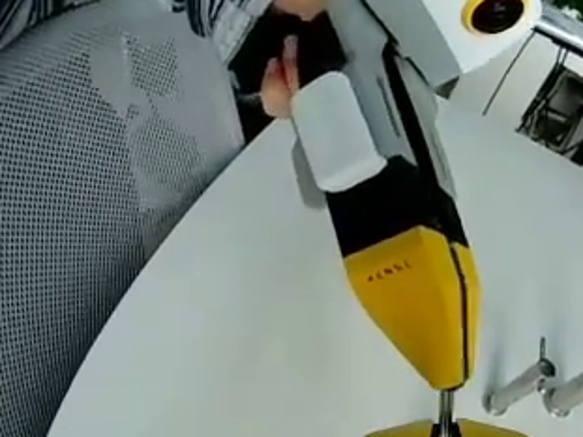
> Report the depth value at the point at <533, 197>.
about 40.3 cm
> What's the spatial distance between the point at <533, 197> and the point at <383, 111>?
about 38.3 cm
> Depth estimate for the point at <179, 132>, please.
about 32.2 cm
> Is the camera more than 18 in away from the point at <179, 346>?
no
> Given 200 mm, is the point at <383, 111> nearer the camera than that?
yes
